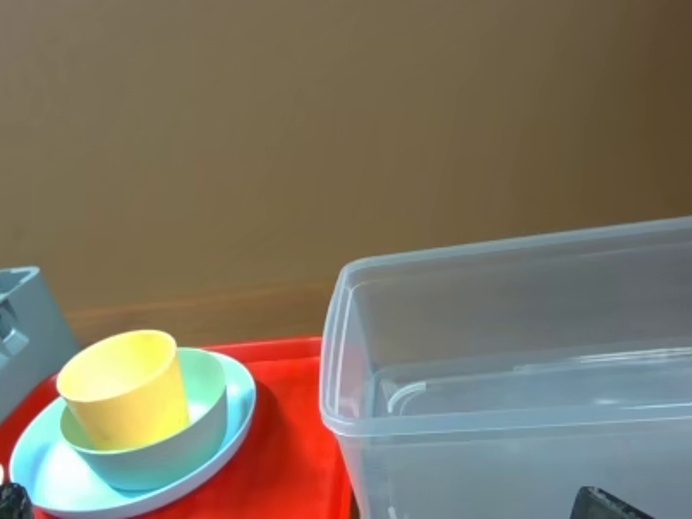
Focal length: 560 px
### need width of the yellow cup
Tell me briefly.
It's about 68 mm across.

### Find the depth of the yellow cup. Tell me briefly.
Looks like 350 mm.

